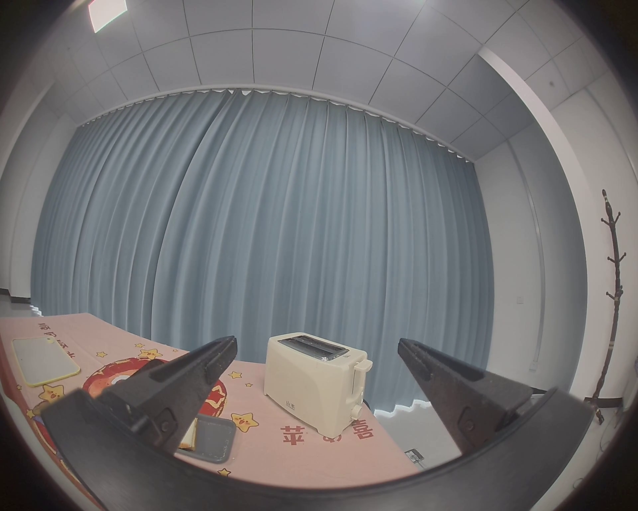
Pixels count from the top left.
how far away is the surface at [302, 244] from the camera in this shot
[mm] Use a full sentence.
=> In camera coordinates, the surface at [302, 244] has a depth of 1128 mm.
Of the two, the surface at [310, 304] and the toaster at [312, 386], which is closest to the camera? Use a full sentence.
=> Of the surface at [310, 304] and the toaster at [312, 386], nearest the camera position is the toaster at [312, 386].
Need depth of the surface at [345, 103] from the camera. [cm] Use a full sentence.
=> Relative to the camera, the surface at [345, 103] sits at a depth of 142.5 cm.
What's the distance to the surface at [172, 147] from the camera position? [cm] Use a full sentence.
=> Looking through the camera, the surface at [172, 147] is about 102.3 cm away.
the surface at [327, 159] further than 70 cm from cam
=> Yes.
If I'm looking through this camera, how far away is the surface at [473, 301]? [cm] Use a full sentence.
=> The range from the camera to the surface at [473, 301] is 133.9 cm.
